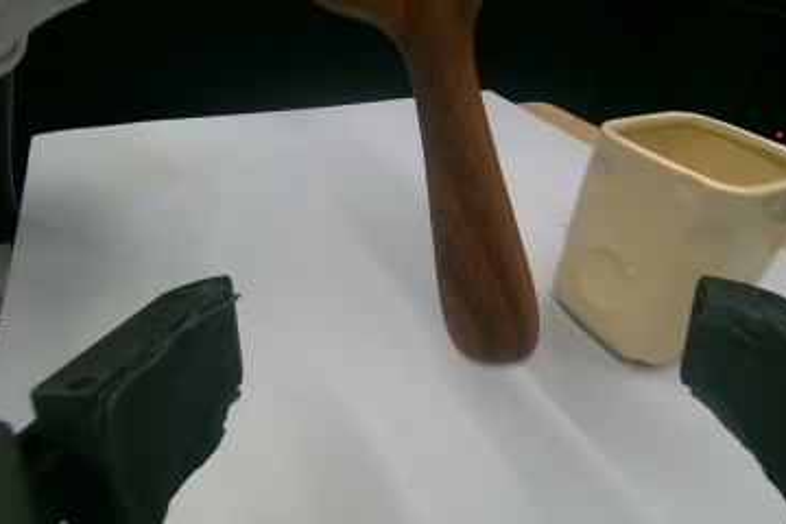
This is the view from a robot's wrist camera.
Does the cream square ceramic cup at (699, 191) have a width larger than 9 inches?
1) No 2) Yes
1
